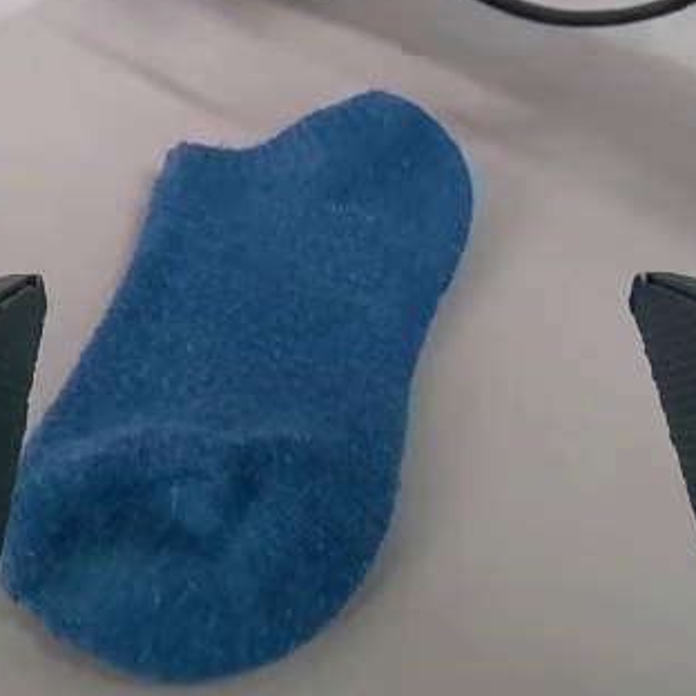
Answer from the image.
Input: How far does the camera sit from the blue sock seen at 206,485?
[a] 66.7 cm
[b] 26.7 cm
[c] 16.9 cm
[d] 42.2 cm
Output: [c]
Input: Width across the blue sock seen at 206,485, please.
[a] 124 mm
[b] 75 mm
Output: [b]
